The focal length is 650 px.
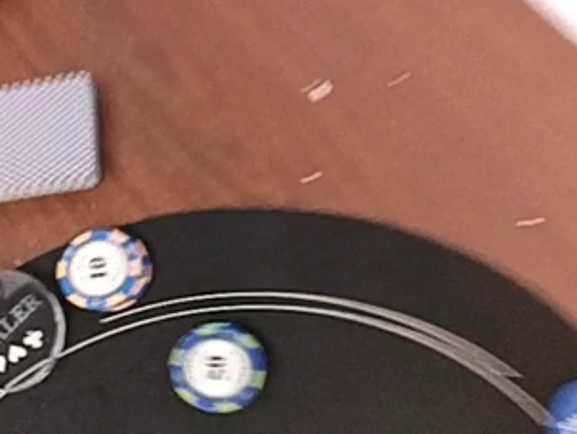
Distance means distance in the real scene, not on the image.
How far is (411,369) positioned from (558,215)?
12.7 centimetres

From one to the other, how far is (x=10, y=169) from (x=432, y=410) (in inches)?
9.73

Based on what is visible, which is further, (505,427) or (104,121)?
(104,121)

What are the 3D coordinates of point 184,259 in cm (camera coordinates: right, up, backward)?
(-5.2, -2.1, -32.0)

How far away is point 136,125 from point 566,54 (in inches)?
10.97

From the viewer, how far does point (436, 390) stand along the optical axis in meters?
0.301

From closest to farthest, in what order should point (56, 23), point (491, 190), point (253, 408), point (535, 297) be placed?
point (253, 408) → point (535, 297) → point (491, 190) → point (56, 23)

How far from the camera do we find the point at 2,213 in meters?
0.325

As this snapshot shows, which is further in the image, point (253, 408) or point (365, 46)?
point (365, 46)

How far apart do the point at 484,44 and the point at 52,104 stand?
10.39 inches

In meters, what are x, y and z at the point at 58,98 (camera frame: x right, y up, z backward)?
(-0.125, 0.065, -0.335)

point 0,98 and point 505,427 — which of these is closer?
point 505,427

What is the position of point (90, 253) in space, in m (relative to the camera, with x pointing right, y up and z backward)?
(-0.096, -0.018, -0.307)

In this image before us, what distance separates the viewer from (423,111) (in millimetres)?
367

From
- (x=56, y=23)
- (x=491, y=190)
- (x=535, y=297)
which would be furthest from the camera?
(x=56, y=23)

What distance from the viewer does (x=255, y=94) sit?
364 mm

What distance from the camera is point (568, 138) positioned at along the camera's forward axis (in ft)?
1.208

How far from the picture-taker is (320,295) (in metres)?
0.317

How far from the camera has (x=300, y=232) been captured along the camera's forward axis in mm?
330

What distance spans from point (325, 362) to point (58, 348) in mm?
129

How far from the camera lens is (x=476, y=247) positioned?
33.5 cm

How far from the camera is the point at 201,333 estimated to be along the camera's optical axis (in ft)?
0.968

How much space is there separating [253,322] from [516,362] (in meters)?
0.134
